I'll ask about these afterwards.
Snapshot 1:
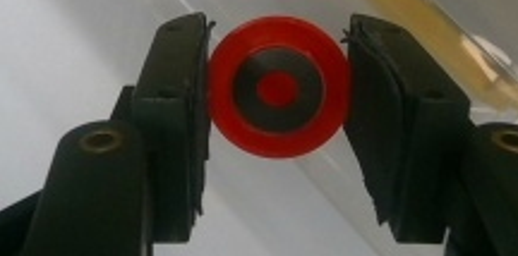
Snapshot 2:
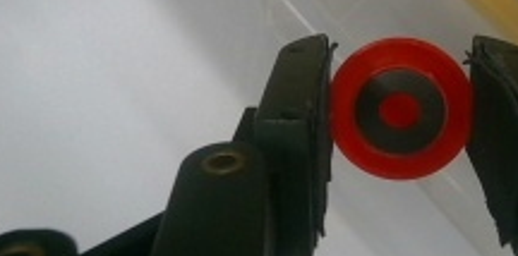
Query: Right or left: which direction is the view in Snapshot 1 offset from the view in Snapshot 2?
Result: Right
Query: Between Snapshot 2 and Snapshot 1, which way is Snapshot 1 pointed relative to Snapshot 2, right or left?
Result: Right
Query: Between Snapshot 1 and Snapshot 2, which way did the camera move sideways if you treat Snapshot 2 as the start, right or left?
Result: Right
